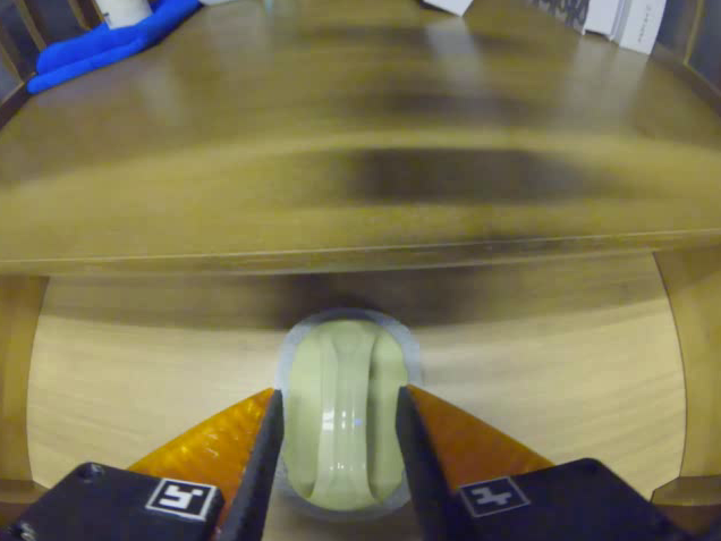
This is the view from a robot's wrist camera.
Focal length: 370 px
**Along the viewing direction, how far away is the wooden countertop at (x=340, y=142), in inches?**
~4.3 in.

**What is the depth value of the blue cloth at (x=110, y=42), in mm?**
~172 mm.

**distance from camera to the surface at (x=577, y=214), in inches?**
~3.6 in.

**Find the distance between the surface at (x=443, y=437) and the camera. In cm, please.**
~9.4 cm.

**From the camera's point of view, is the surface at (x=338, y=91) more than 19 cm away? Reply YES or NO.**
NO.

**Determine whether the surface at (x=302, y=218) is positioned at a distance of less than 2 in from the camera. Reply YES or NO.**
NO.

